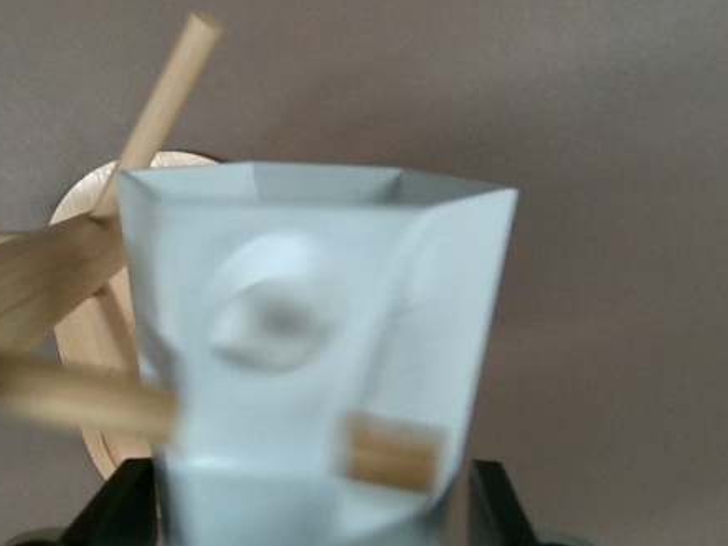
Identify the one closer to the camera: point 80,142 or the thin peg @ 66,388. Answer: The thin peg @ 66,388 is closest.
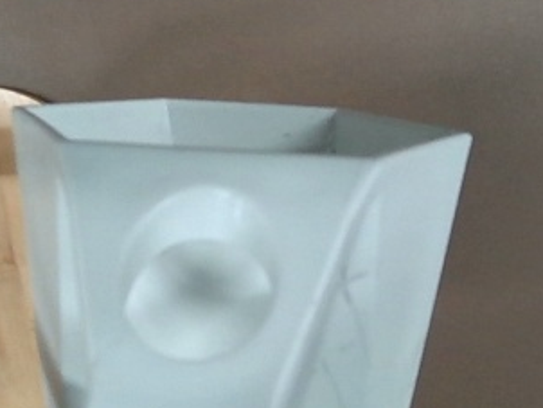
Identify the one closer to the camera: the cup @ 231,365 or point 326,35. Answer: The cup @ 231,365 is closest.
